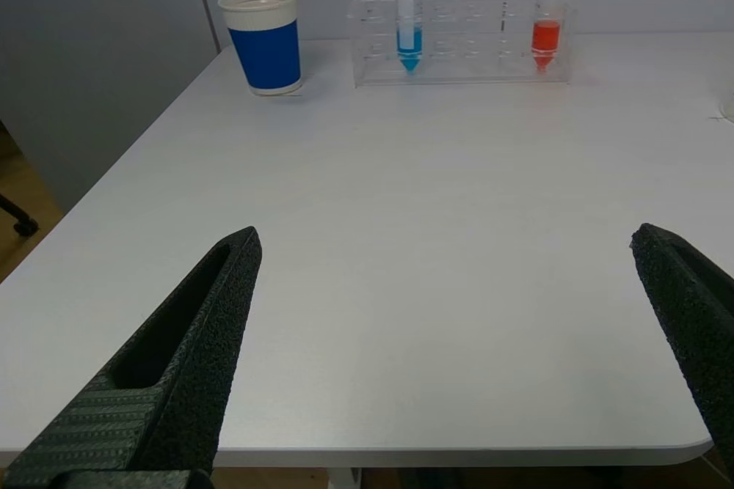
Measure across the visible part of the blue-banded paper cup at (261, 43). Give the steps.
True span ≈ 6.5 cm
Edge pixels: (234, 45), (298, 41)
Span in pixels = sqrt((298 - 234)^2 + (45 - 41)^2) = 64 px
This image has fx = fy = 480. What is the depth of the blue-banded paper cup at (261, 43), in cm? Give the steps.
Distance = focal length * true span / span in pixels = 480 * 6.5 / 64 = 48.8 cm
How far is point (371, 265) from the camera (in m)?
0.306
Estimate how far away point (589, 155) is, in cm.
39.5
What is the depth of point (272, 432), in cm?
22.2
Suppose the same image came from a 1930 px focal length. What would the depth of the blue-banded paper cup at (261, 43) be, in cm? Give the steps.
Distance = focal length * true span / span in pixels = 1930 * 6.5 / 64 = 196.0 cm
